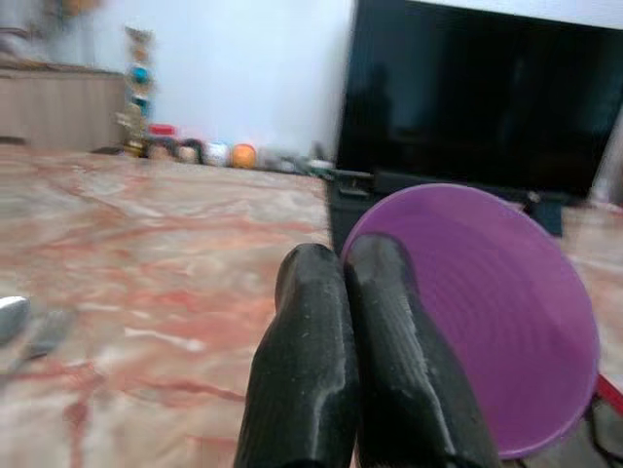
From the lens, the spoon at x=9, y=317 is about 34.6 cm away.
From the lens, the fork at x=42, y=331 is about 35.3 cm away.
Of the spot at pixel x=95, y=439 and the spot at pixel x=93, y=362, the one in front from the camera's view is the spot at pixel x=95, y=439.
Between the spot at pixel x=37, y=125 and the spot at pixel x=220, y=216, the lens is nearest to the spot at pixel x=220, y=216.
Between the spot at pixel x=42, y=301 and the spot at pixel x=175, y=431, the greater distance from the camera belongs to the spot at pixel x=42, y=301.
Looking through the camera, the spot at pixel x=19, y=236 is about 51.7 cm away.
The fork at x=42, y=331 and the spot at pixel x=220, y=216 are 34.4 cm apart.
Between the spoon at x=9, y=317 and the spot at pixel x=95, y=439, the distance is 16.2 cm.
